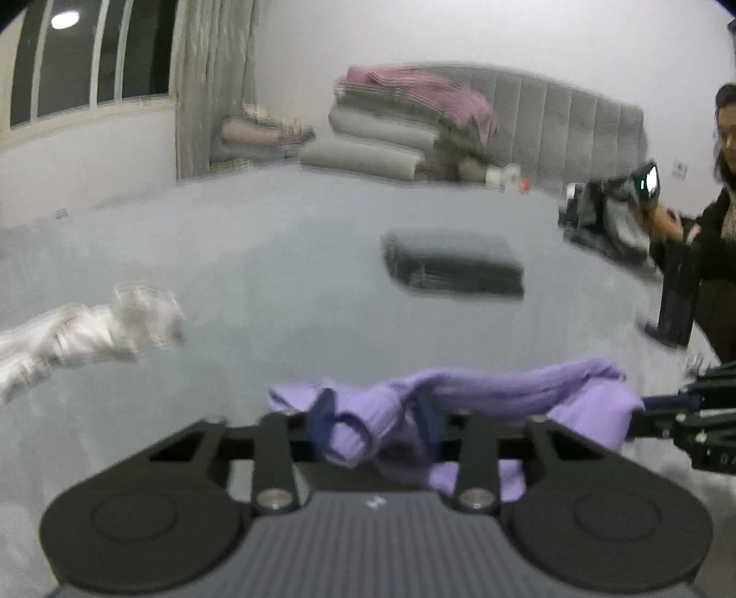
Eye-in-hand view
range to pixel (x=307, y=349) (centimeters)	30
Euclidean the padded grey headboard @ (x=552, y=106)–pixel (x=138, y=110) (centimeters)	257
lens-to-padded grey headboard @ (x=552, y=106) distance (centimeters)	139
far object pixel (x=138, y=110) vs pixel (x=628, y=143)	pixel (x=138, y=110)
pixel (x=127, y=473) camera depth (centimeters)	6
